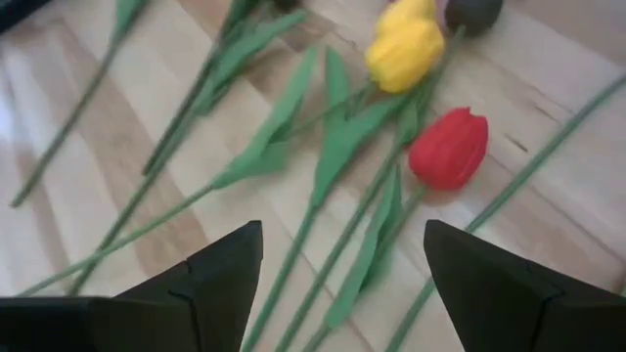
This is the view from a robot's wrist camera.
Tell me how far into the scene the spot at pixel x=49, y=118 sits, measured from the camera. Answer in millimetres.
roughly 280 mm
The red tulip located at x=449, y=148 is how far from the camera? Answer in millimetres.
roughly 160 mm
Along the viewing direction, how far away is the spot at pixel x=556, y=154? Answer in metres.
roughly 0.177 m
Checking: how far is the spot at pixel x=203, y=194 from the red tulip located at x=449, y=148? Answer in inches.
roughly 5.6 in
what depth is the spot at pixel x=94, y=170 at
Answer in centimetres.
roughly 24.6 cm
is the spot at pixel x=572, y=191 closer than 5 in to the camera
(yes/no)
no
